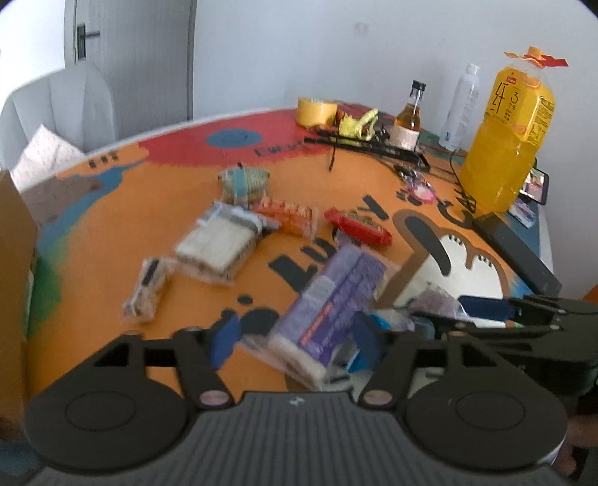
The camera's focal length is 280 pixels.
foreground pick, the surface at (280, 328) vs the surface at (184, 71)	surface at (280, 328)
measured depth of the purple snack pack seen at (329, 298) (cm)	18.2
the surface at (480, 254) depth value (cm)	29.1
